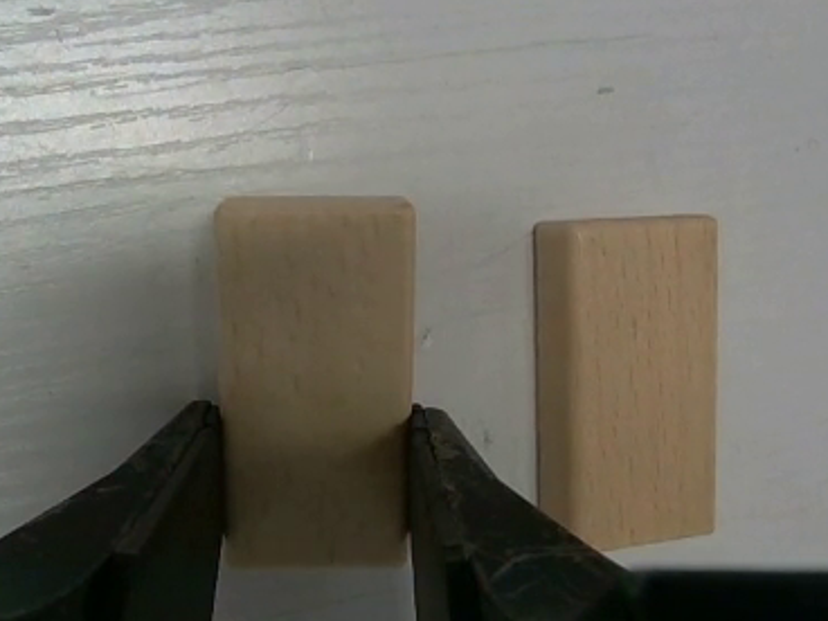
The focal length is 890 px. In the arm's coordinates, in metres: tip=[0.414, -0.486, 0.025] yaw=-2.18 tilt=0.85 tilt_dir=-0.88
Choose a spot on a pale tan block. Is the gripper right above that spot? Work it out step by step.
Pale tan block: pixel (313, 273)
Going straight down, the gripper lands at: (318, 427)
Error right in the image ≈ -0.005 m
Error up in the image ≈ 0.026 m
Image right, in the arm's axes = (cos(yaw), sin(yaw)) = (cos(-2.18), sin(-2.18)) = (-0.572, -0.820)
Image up, in the arm's axes = (-sin(yaw), cos(yaw)) = (0.820, -0.572)
Move = error right × image right + error up × image up = -0.005 × (-0.572, -0.820) + 0.026 × (0.820, -0.572) = (0.024, -0.011) m
New position = tip + move = (0.414, -0.486) + (0.024, -0.011) = (0.438, -0.497) m
Distance to move = √(0.024² + (-0.011)²) = 0.026 m
Lined up (within 0.02 m)? 0.026 ≥ 0.02, so no
